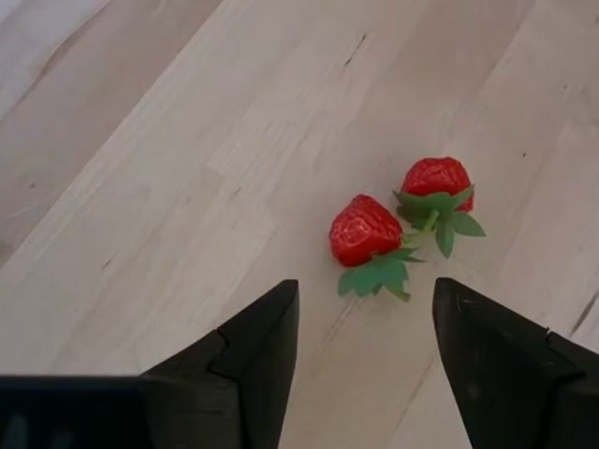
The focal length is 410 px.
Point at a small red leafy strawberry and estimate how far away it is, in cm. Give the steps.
Position in the image: (370, 251)
Endpoints: (371, 293), (378, 204)
Apparent size = sqrt((378 - 371)**2 + (293 - 204)**2) = 89 px
Physical size ~ 3.8 cm
Distance from the camera = focal length * physical size / apparent size = 410 * 3.8 / 89 = 17.5 cm
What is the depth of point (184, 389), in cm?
4.0
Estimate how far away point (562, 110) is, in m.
0.21
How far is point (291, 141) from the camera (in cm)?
19.6
